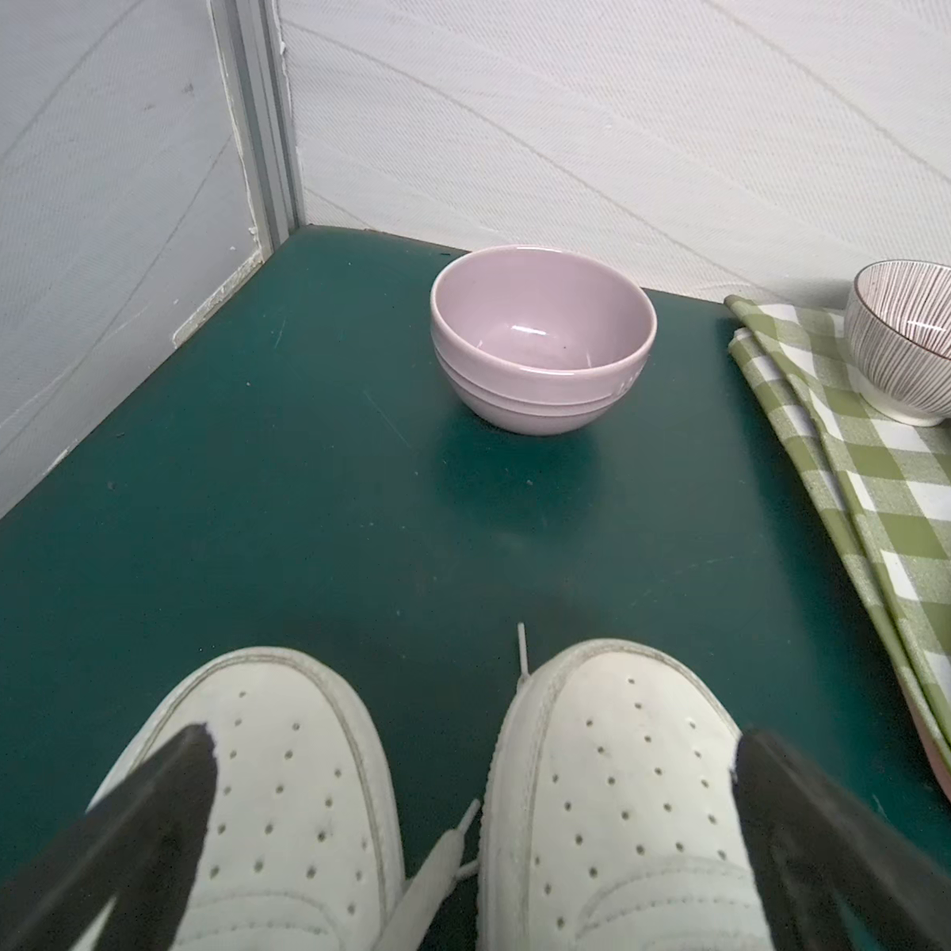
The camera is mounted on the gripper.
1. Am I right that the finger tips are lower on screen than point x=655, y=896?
No.
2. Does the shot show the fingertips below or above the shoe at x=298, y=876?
In the shot, the fingertips are above the shoe at x=298, y=876.
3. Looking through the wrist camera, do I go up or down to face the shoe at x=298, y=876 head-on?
Looks like down.
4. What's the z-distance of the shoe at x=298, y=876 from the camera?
12 cm.
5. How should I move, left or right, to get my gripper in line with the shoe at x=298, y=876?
Left!
